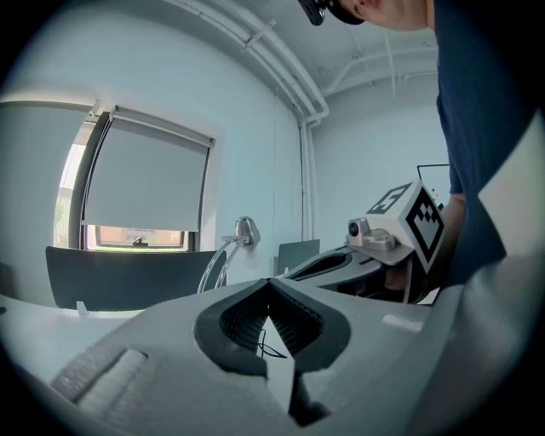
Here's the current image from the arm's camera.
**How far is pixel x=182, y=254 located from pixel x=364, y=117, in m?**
2.443 m

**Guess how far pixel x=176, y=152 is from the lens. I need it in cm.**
67.8 cm

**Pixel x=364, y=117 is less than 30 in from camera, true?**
no

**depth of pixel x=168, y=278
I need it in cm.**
41.7 cm

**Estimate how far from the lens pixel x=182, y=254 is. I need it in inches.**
18.7 in

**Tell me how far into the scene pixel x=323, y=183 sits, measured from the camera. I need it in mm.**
1649 mm

